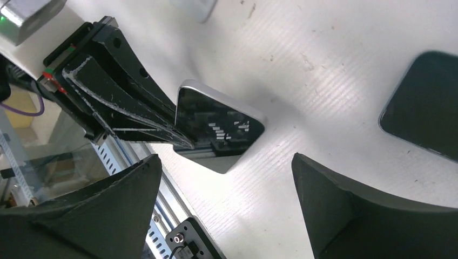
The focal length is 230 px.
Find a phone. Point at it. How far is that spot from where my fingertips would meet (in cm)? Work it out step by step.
Where the fingertips would meet: pixel (227, 159), depth ≈ 14.9 cm
Phone: pixel (223, 124), depth ≈ 19.4 cm
Forward = object depth − fingertip depth = 19.4 − 14.9 = 4.5 cm
Right of the fingertips ≈ -0.4 cm
Down from the fingertips ≈ -2.4 cm
Distance = √(forward² + right² + down²) = √(4.5² + (-0.4)² + (-2.4)²) = 5.1 cm
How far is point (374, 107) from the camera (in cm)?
20.8
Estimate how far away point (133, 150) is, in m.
0.383
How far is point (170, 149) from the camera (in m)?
0.337
